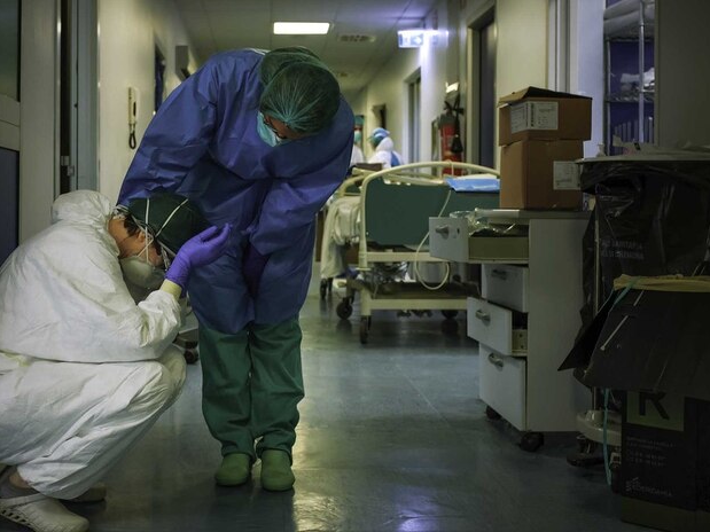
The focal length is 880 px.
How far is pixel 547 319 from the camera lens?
2.83 m

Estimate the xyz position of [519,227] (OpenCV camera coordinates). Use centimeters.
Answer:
(55, -13, 293)

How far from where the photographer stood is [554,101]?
2904mm

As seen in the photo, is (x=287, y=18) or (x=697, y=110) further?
(x=287, y=18)

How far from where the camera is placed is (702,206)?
224cm

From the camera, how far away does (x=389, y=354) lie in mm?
4802

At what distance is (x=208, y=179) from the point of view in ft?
7.68

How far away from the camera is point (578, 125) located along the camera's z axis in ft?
9.54

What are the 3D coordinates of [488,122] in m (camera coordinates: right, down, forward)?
(1.01, -1.09, 6.67)

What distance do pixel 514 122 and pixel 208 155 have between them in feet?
3.78

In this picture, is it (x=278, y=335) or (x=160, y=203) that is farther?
(x=278, y=335)

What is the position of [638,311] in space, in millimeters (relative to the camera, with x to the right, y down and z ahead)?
(655, 105, 2042)

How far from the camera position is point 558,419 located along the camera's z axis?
279 cm

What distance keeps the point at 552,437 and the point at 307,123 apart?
1.48 meters

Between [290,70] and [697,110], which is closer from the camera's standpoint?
[290,70]

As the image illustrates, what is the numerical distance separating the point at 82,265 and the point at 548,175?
1616 mm

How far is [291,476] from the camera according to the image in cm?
235

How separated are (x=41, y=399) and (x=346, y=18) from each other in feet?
26.3

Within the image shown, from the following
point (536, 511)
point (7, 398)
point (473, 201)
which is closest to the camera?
point (7, 398)

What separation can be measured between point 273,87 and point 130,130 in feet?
12.7

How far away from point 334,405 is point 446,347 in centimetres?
173

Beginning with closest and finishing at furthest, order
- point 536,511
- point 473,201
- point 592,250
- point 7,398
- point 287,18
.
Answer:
point 7,398, point 536,511, point 592,250, point 473,201, point 287,18

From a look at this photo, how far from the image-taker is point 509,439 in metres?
2.93
